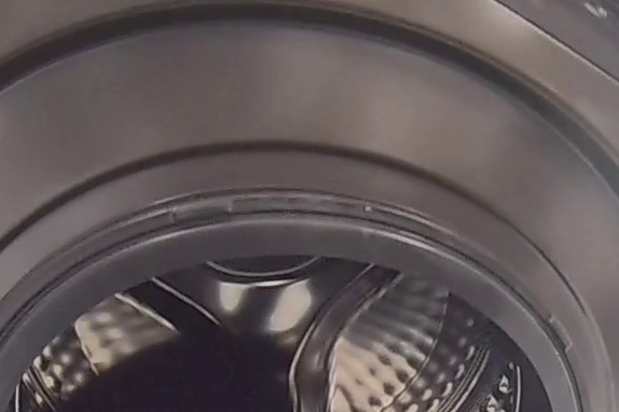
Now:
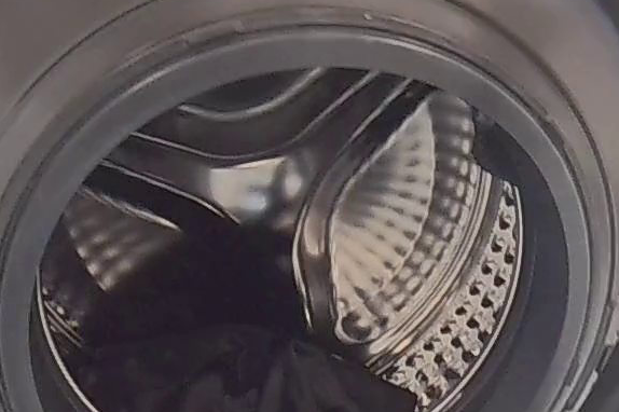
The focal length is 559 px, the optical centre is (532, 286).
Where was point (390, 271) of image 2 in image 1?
[390, 395]
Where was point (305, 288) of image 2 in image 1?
[299, 405]
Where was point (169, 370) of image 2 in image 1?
out of view
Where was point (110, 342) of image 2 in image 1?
out of view
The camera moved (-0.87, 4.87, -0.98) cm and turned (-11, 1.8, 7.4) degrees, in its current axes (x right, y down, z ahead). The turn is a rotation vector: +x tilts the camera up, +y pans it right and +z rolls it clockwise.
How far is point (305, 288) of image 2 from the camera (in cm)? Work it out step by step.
In image 1: (299, 405)
Lens distortion: too large to triangulate
Estimated depth ~ 53.8 cm
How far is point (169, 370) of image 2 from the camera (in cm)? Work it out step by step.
In image 1: out of view, so can't triangulate
Estimated depth ~ 41.5 cm
